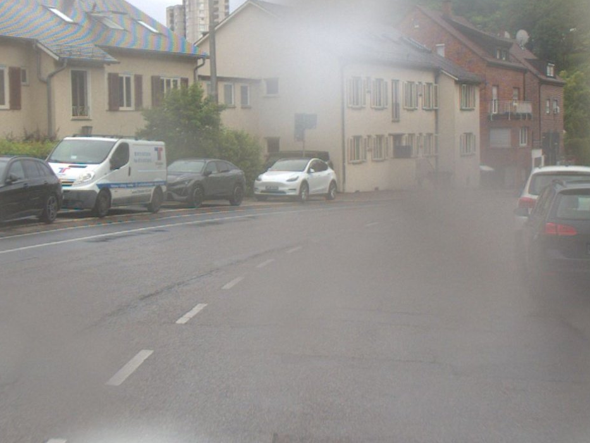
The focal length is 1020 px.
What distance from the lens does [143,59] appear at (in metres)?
43.1

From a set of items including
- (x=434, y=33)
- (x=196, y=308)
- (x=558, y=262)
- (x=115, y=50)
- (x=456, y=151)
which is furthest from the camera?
(x=434, y=33)

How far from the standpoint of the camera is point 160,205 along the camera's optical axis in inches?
1125

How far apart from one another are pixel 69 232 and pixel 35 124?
16.5 metres

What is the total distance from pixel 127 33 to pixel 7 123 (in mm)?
9142

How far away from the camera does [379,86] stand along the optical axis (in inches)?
2150

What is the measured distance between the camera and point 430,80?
61.3 metres

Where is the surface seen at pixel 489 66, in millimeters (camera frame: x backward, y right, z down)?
(-72038, 13512, -10365)

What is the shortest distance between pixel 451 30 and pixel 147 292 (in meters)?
63.9

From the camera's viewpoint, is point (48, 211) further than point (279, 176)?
No

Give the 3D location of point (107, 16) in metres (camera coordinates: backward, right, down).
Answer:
(-43.96, -8.20, -8.54)

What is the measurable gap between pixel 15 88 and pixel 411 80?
1112 inches

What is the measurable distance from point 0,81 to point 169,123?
245 inches

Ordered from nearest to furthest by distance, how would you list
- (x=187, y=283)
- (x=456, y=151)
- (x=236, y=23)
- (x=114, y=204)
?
(x=187, y=283) → (x=114, y=204) → (x=236, y=23) → (x=456, y=151)

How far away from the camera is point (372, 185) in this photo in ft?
177

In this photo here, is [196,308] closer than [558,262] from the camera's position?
Yes

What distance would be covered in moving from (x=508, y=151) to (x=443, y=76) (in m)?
12.1

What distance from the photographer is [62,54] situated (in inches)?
1430

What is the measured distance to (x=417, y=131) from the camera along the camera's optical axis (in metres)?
59.5

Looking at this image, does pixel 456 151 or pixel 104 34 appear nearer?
pixel 104 34

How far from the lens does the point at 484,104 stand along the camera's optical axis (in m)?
71.8

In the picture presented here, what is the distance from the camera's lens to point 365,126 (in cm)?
5304

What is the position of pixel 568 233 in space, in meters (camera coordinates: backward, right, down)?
(-12.58, 3.29, 0.14)
